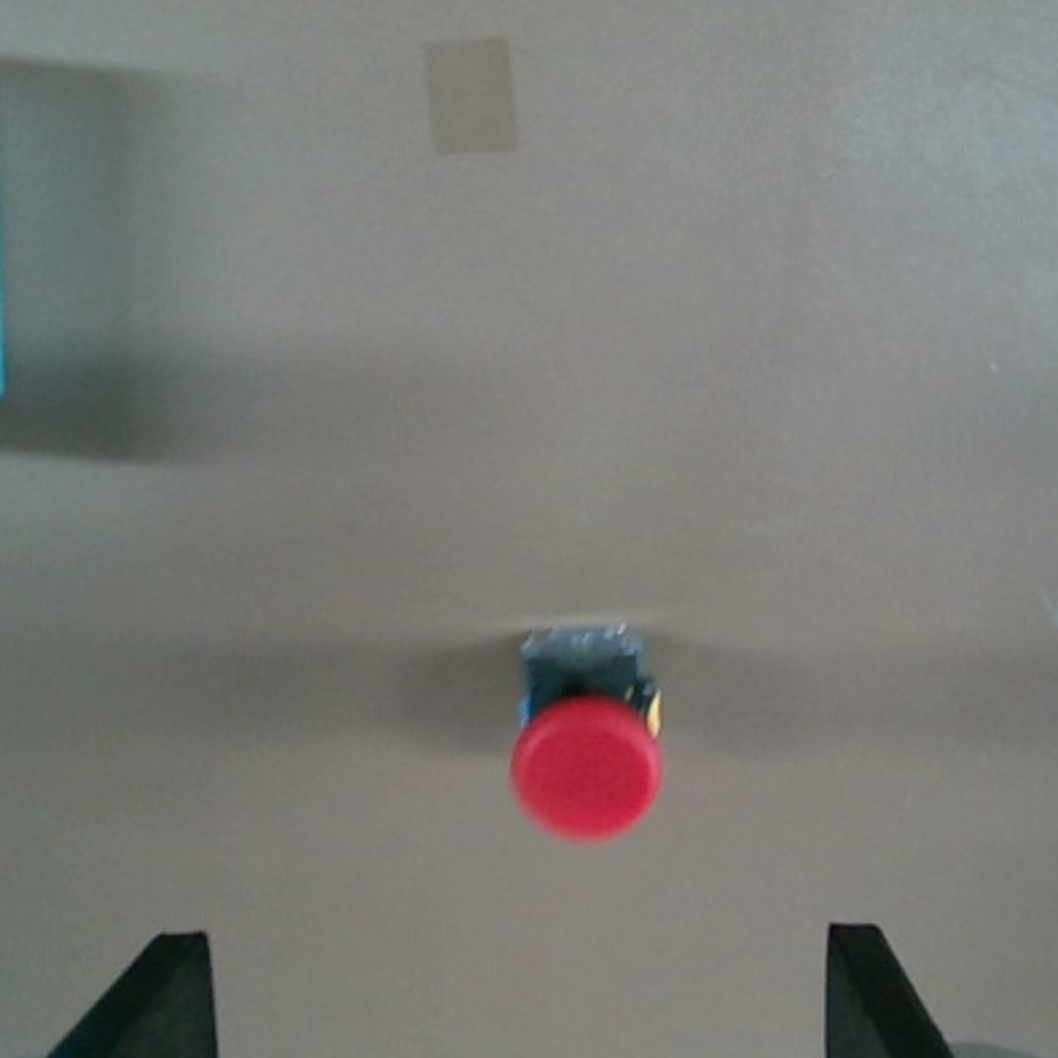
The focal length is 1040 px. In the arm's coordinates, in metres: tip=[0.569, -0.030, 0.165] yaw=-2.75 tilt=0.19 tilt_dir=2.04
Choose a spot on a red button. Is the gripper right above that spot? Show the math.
Red button: pixel (589, 755)
Where the gripper would land: (549, 604)
Error right in the image ≈ 0.011 m
Error up in the image ≈ -0.016 m
Image right, in the arm's axes = (cos(yaw), sin(yaw)) = (cos(-2.75), sin(-2.75)) = (-0.924, -0.382)
Image up, in the arm's axes = (-sin(yaw), cos(yaw)) = (0.382, -0.924)
Move = error right × image right + error up × image up = 0.011 × (-0.924, -0.382) + (-0.016) × (0.382, -0.924) = (-0.016, 0.011) m
New position = tip + move = (0.569, -0.030) + (-0.016, 0.011) = (0.553, -0.019) m
Length of the move = √((-0.016)² + 0.011²) = 0.019 m
Lined up (within 0.02 m)? 0.019 < 0.02, so yes
